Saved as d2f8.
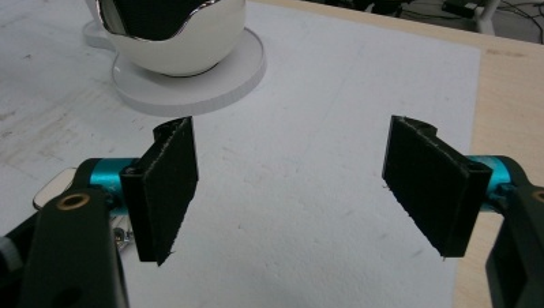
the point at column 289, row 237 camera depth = 20.0 centimetres.
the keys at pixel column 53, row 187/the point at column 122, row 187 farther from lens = The keys at pixel column 53, row 187.
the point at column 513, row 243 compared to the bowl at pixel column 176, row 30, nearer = The point at column 513, row 243.
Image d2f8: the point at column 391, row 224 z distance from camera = 20.5 centimetres.
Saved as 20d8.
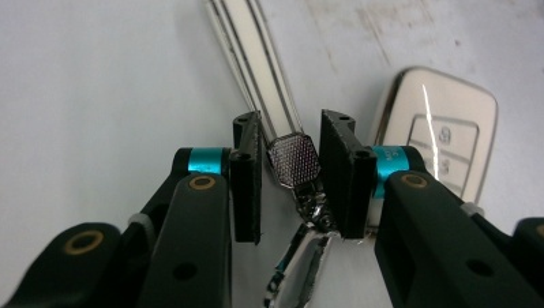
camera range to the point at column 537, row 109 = 12.1 centimetres.
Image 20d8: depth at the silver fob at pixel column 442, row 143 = 10.1 centimetres.
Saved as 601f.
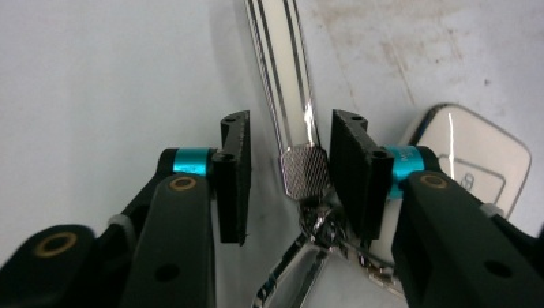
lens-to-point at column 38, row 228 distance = 10.2 centimetres.
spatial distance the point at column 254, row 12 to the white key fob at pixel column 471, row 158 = 8.8 centimetres.
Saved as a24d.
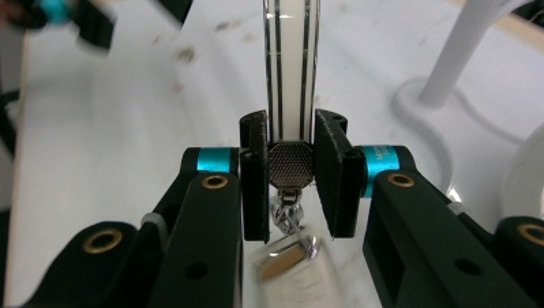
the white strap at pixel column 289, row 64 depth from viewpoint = 9.5 centimetres.
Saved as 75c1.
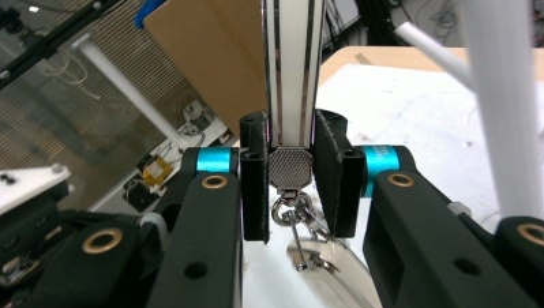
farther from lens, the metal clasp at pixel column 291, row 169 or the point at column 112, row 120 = The point at column 112, row 120.
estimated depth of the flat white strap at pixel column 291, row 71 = 9.5 centimetres.
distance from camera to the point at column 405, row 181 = 7.2 centimetres.
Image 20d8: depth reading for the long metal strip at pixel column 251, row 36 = 10.1 centimetres.
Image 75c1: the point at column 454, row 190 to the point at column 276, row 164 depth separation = 15.6 centimetres.
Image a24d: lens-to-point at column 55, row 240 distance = 20.1 centimetres.
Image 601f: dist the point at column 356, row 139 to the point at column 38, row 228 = 11.1 centimetres.
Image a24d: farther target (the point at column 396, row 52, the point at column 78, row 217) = The point at column 396, row 52.
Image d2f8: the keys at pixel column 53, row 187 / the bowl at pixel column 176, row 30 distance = 15.1 centimetres.
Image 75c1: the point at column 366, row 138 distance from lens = 35.8 centimetres.
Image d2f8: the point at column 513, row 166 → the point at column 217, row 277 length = 16.1 centimetres.
